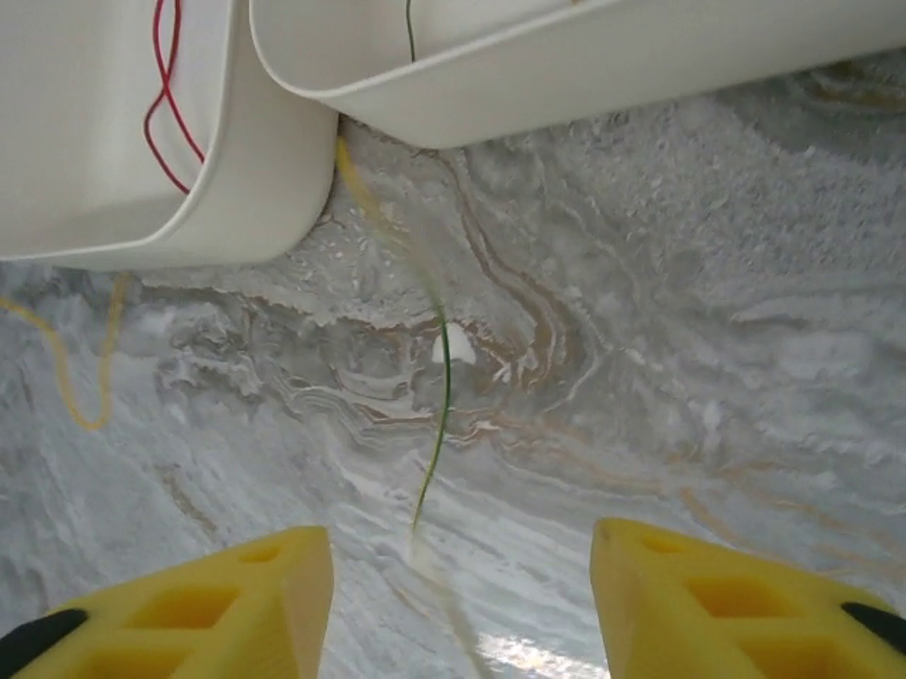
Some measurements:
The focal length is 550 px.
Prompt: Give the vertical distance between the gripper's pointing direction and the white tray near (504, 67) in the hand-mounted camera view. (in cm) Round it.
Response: 8 cm up

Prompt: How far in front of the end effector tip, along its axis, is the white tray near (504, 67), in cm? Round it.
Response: 11 cm

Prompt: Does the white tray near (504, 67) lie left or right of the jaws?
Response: Right

